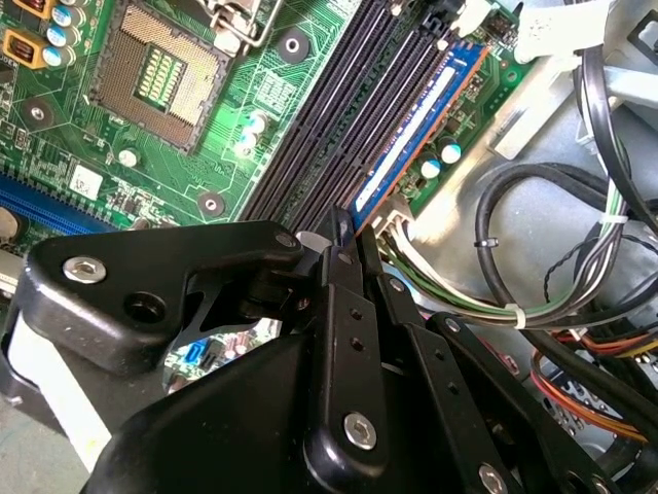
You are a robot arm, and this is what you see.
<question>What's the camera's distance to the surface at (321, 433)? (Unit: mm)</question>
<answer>61 mm</answer>
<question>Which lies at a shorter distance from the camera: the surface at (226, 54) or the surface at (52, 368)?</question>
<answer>The surface at (52, 368)</answer>
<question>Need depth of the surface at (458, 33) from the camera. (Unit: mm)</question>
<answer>134 mm</answer>
